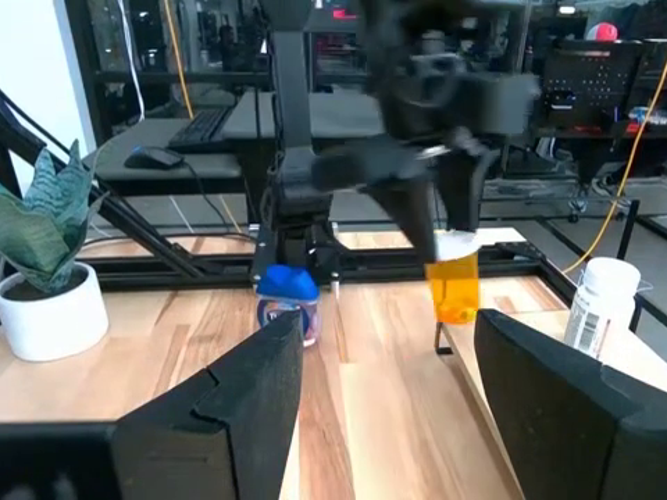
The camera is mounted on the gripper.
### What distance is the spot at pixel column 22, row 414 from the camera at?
1.4 feet.

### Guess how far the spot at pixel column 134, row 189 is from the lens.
3.0 feet.

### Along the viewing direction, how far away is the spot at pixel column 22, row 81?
8.6 feet.

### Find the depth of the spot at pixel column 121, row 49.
10.8 feet.

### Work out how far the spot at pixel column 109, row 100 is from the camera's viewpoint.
11.3 feet.

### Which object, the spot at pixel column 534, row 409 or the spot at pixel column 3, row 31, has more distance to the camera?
The spot at pixel column 3, row 31.

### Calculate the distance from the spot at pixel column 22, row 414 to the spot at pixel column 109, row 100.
11.7 feet.

